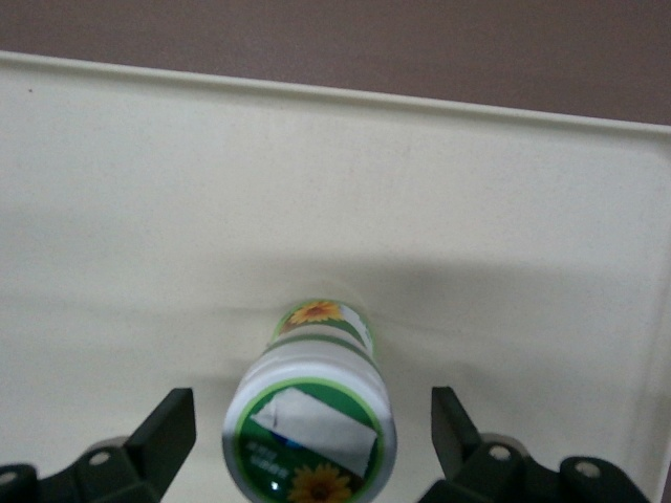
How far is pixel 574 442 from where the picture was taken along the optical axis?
0.211 m

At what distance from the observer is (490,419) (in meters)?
0.210

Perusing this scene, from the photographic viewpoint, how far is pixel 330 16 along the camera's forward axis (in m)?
0.186

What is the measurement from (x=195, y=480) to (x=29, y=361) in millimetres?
107

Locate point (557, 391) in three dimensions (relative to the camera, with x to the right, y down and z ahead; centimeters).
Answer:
(11.2, 7.2, 20.8)

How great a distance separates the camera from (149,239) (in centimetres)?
19.8

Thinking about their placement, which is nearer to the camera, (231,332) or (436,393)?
(436,393)

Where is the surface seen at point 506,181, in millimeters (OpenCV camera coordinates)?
(80, -34, 194)

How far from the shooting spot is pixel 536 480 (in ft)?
0.304

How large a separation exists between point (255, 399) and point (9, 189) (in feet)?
0.568

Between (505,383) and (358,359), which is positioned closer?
(358,359)

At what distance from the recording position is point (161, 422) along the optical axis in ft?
0.377

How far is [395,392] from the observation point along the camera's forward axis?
0.209 m

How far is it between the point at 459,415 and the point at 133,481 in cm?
8.4

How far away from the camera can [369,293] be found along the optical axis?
0.662ft

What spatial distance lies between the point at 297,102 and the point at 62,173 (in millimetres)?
119

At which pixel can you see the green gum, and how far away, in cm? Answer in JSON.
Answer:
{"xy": [311, 425], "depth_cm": 11.9}

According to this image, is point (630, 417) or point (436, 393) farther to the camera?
point (630, 417)
